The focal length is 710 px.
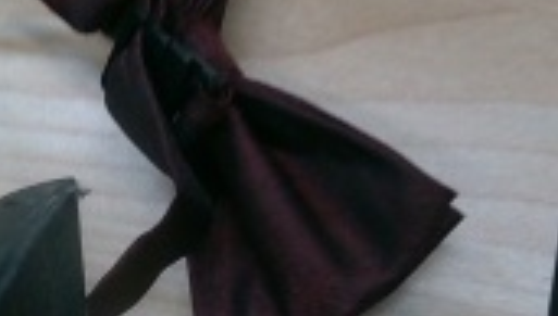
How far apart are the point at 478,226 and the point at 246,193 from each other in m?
0.048

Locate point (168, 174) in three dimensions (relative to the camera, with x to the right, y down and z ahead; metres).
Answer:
(-0.023, 0.004, 0.147)

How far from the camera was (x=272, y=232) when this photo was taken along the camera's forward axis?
0.439ft

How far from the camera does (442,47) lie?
0.159m

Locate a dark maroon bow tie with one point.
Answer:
(226,141)

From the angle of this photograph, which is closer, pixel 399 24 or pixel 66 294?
pixel 66 294

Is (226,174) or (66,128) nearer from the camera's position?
(226,174)

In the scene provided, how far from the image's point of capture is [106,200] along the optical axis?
15.5 centimetres

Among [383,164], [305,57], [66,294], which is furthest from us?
[305,57]

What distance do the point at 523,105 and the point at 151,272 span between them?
3.39 inches

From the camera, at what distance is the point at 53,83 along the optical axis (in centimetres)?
16.6

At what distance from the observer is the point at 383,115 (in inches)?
6.10

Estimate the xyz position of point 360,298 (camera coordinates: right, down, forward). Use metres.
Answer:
(0.016, 0.028, 0.139)

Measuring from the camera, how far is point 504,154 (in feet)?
0.489

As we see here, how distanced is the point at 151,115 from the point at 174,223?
0.022m

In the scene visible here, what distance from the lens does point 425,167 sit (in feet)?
0.492

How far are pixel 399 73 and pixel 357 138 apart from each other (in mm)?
30

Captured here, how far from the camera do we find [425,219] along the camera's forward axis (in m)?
0.139
